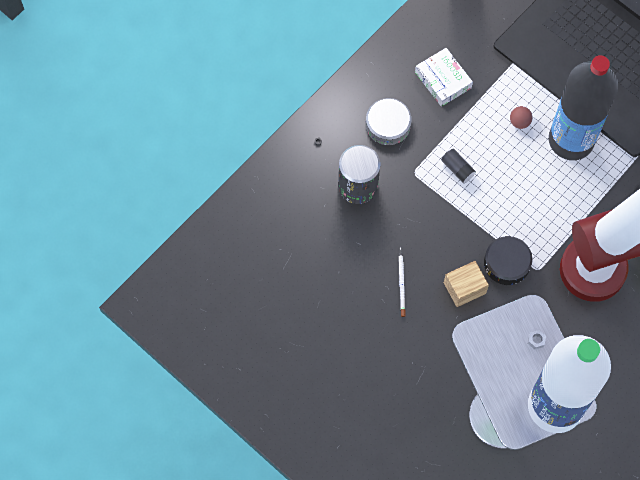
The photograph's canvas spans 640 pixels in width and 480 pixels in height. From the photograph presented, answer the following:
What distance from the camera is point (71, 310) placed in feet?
11.981

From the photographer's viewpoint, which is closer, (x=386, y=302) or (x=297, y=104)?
(x=386, y=302)

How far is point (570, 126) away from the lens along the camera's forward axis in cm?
278.7

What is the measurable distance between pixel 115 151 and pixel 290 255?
1.083 m

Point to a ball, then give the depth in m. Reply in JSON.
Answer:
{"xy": [521, 117], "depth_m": 2.895}

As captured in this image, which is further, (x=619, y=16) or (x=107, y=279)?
(x=107, y=279)

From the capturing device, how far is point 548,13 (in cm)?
300.5

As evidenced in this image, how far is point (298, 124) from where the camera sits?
293.2cm

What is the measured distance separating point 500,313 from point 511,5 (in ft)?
2.586

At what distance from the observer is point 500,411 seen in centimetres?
243.5

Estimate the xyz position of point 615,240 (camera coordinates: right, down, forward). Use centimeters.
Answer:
(48.4, 0.1, 254.6)

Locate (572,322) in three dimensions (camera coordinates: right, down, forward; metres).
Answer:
(0.455, 0.149, 2.799)

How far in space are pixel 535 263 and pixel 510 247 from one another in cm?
6.3

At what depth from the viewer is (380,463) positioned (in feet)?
8.876

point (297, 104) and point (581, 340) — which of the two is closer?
point (581, 340)

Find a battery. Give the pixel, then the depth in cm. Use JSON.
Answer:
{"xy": [458, 165], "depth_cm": 286.9}

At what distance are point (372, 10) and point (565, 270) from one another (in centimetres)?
134.3

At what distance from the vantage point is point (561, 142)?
2861 mm

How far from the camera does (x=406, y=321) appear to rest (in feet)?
9.176
